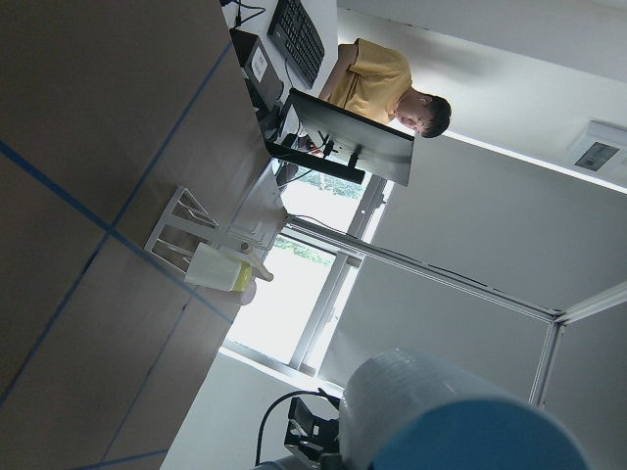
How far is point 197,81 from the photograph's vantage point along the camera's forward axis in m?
0.763

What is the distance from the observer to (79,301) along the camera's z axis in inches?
26.74

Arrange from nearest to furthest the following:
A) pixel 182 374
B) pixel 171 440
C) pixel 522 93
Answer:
pixel 182 374, pixel 171 440, pixel 522 93

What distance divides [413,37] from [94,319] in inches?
82.18

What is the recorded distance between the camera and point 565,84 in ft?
7.081

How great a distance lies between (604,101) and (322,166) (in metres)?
1.664

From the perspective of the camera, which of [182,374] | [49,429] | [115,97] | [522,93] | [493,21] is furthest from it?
[522,93]

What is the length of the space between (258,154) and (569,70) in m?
1.707

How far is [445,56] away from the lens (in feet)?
7.546

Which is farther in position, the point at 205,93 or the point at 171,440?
the point at 171,440

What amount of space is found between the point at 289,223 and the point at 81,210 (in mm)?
928

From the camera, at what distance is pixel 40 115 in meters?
0.501

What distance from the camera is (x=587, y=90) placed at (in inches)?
84.17

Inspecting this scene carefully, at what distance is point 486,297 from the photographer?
1397 mm

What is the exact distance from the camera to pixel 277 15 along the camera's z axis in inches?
45.26

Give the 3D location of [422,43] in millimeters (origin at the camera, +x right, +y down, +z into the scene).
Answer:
(545, -975, 2285)

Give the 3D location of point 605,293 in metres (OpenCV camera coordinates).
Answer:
(0.702, 0.134, 1.092)

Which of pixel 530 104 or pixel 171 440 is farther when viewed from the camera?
pixel 530 104

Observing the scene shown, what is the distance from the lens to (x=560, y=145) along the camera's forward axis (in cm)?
258.6

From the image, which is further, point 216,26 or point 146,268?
point 146,268

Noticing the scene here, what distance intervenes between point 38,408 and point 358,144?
2.932 ft

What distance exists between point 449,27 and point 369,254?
4.385ft

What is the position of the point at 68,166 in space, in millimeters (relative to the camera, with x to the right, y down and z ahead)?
(-305, -88, 564)
